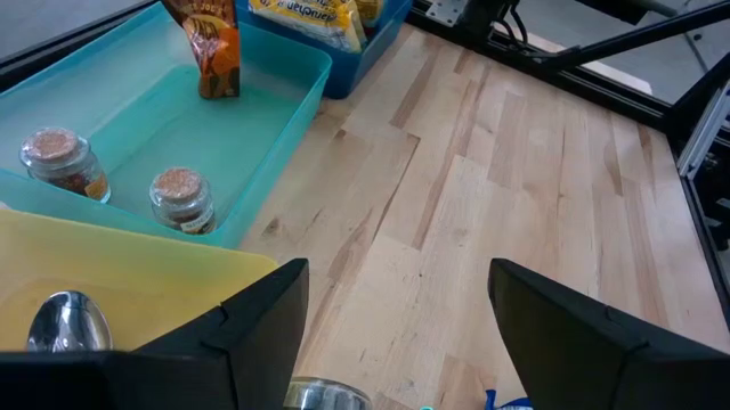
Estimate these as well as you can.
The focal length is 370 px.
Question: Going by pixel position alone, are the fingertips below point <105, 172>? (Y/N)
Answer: Y.

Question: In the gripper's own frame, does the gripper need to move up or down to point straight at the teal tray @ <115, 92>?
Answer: Move up.

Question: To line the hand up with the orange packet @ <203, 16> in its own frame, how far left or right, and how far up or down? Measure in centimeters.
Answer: You'd move 16.8 cm left and 10.9 cm up.

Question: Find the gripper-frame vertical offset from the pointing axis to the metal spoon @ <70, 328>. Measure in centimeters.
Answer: It's 8.4 cm down in the gripper's frame.

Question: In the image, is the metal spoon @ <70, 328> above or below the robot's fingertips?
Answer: The metal spoon @ <70, 328> appears below the robot's fingertips in the image.

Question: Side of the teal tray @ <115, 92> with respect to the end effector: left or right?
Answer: Left, as far as I can tell.

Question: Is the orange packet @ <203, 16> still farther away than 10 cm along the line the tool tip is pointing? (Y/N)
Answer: Y.

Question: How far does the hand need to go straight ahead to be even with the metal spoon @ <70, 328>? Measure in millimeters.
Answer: Looks like 81 mm.

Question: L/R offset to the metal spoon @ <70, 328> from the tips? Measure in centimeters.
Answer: Estimate: 18.6 cm left.

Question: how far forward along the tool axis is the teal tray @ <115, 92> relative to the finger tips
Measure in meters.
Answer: 0.284 m in the pointing direction.

